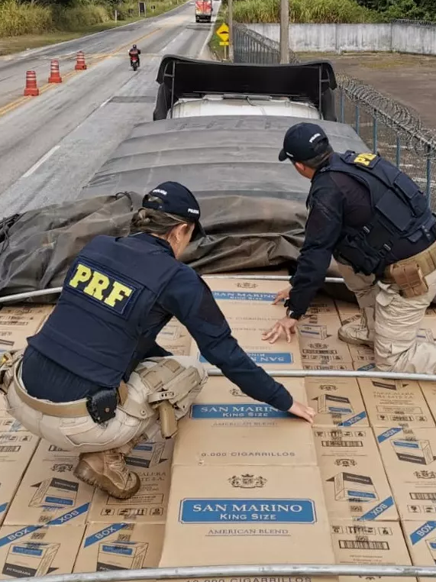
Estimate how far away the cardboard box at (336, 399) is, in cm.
469.1
